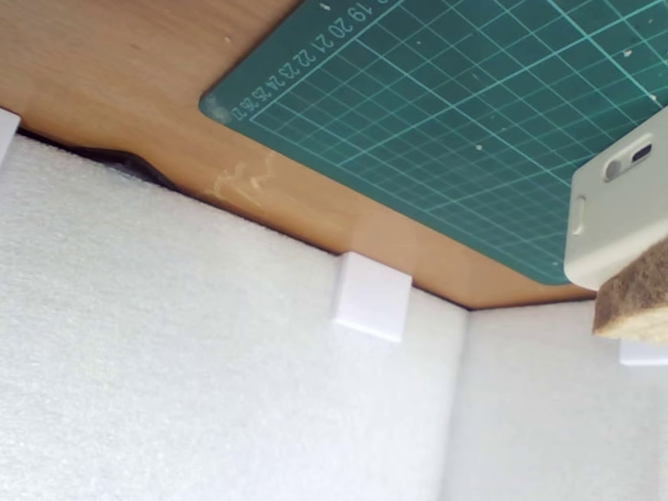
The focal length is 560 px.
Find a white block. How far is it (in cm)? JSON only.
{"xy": [373, 284], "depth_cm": 52.8}
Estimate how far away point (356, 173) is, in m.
0.367
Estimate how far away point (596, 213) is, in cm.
28.8
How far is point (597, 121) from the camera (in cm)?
27.4
